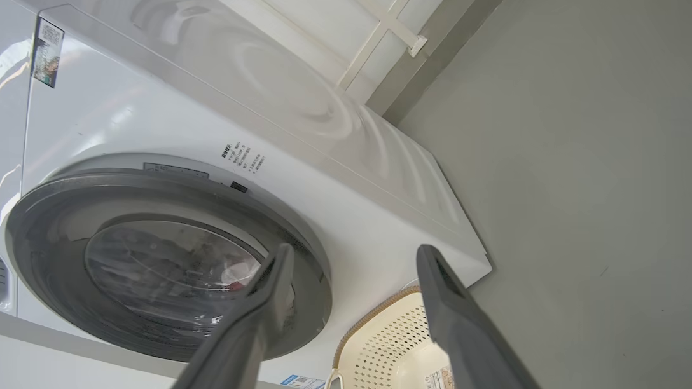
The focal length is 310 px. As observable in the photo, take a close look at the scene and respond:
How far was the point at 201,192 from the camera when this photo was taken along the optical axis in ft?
1.185

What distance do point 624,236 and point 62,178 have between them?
75.3 cm

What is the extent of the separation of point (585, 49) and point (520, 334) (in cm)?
60.7

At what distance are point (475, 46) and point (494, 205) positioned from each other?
2.134ft

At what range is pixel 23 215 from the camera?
38.4 cm

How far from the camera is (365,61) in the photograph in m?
1.355

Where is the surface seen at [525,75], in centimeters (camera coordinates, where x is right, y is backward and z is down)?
(44.4, -79.3, -29.4)

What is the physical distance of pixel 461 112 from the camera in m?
0.951

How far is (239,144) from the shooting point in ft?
1.276

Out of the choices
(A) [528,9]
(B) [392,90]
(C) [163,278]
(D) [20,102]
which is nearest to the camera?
(D) [20,102]

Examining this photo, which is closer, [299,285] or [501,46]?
[299,285]

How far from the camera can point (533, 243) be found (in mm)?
551

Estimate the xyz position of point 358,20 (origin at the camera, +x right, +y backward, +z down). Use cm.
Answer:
(4.9, -129.1, -68.1)

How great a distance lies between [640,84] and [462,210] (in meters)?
0.373

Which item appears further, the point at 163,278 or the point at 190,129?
the point at 163,278

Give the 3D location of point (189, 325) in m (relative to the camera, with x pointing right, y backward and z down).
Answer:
(-0.326, -0.613, 0.271)

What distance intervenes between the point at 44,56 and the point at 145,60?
0.318ft

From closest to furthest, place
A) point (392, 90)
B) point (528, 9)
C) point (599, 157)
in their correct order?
point (599, 157) → point (528, 9) → point (392, 90)

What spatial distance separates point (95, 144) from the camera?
0.379 m

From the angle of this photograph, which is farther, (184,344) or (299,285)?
(184,344)

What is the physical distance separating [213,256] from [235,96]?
0.365 metres

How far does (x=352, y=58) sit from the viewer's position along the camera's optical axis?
137.2 cm

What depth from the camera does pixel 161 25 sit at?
1.414 ft
